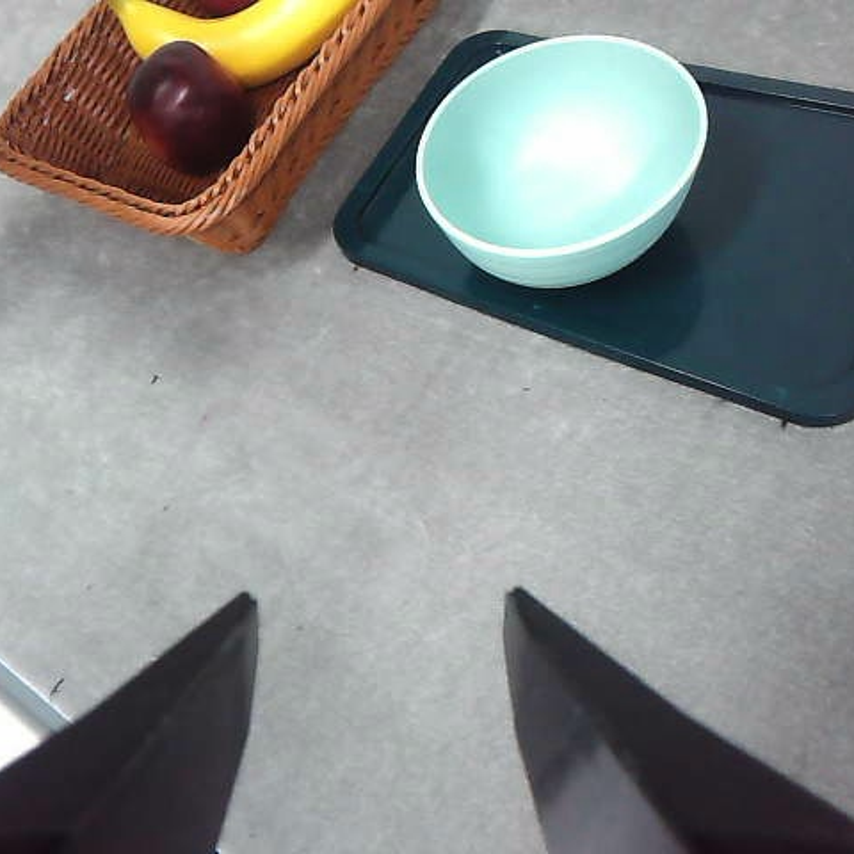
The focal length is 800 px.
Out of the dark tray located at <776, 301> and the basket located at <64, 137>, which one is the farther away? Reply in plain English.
The basket is the more distant one.
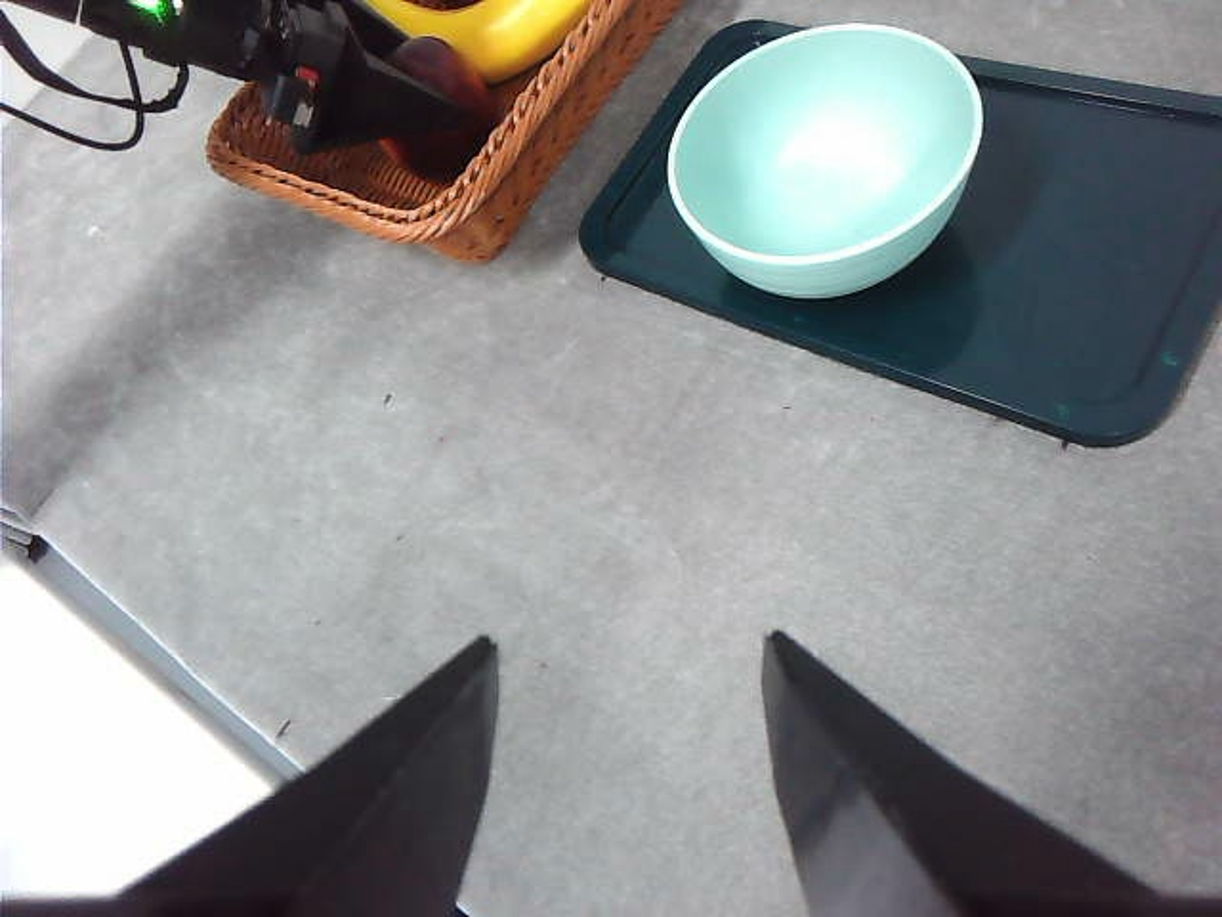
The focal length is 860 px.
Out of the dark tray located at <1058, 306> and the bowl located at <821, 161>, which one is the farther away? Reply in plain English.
The bowl is the more distant one.
